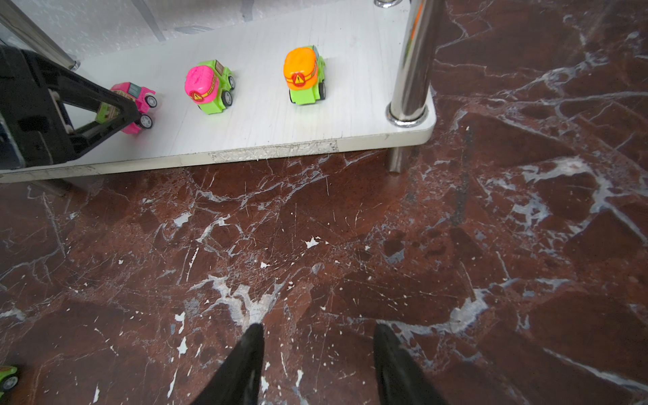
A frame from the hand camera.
In this frame rotated by 180 degrees, is the hot-pink toy car at (137, 101) to the right or left of the orange-and-green car at (303, 75)?
Answer:
Right.
Which is nearer the right edge of the frame, the hot-pink toy car at (137, 101) or the orange-and-green car at (303, 75)?
Answer:
The orange-and-green car.
